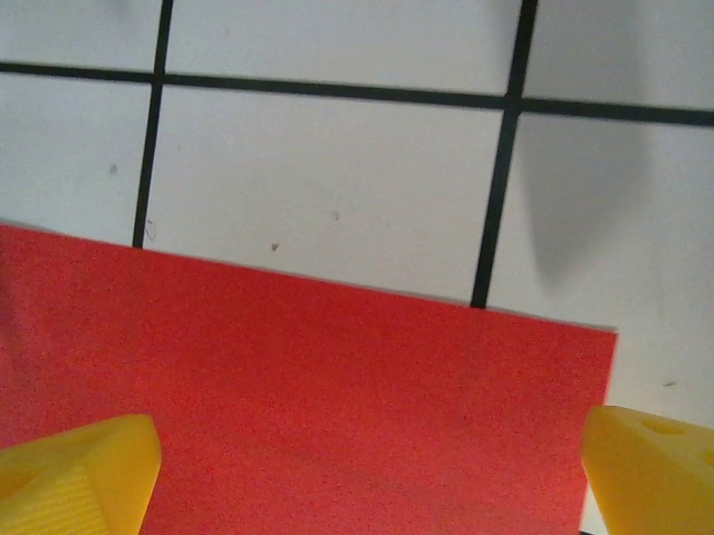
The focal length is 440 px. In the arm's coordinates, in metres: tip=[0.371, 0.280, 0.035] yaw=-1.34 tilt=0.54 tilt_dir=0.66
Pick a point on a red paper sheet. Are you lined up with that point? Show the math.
Red paper sheet: pixel (316, 407)
Going straight down, the gripper lands at: (386, 406)
Error right in the image: about -0.020 m
Error up in the image: about -0.001 m
Image right, in the arm's axes = (cos(yaw), sin(yaw)) = (cos(-1.34), sin(-1.34)) = (0.229, -0.973)
Image up, in the arm's axes = (-sin(yaw), cos(yaw)) = (0.973, 0.229)
Move = error right * image right + error up * image up = -0.020 * (0.229, -0.973) + (-0.001) * (0.973, 0.229) = (-0.006, 0.019) m
New position = tip + move = (0.371, 0.280) + (-0.006, 0.019) = (0.365, 0.299) m
Length of the move = sqrt((-0.006)^2 + 0.019^2) = 0.01992 m
Lined up (within 0.02 m)? 0.01992 < 0.02, so yes
